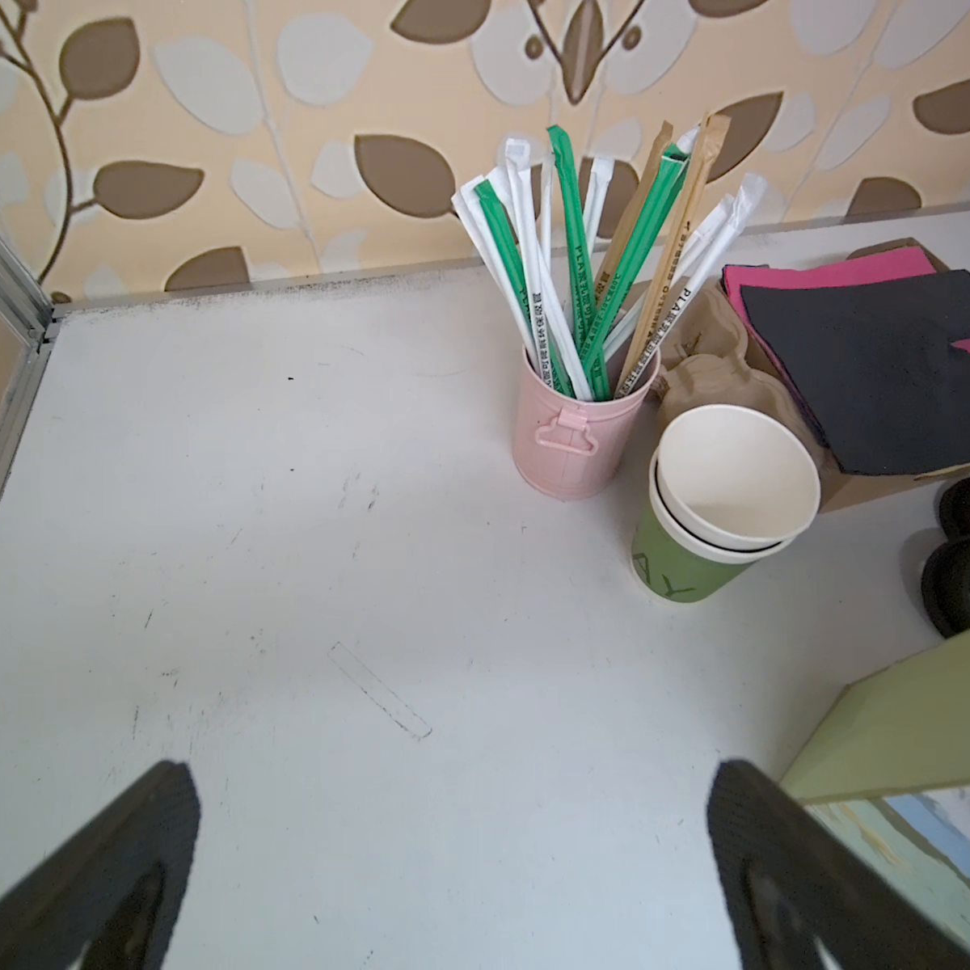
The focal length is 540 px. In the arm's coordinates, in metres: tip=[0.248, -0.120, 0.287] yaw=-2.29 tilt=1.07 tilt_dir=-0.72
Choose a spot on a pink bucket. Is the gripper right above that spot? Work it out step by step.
Pink bucket: at (567, 446)
Going straight down, the gripper lands at: (447, 858)
Gap right in the picture: about 0.087 m
Gap up in the picture: about 0.230 m
Picture right, in the arm's axes = (cos(yaw), sin(yaw)) = (cos(-2.29), sin(-2.29)) = (-0.659, -0.752)
Picture up, in the arm's axes = (-sin(yaw), cos(yaw)) = (0.752, -0.659)
Move = gap right * picture right + gap up * picture up = 0.087 * (-0.659, -0.752) + 0.230 * (0.752, -0.659) = (0.116, -0.217) m
Target = tip + move = (0.248, -0.120) + (0.116, -0.217) = (0.364, -0.337) m
Distance to move = sqrt(0.116^2 + (-0.217)^2) = 0.246 m
Lined up (within 0.02 m)? 0.246 >= 0.02, so no
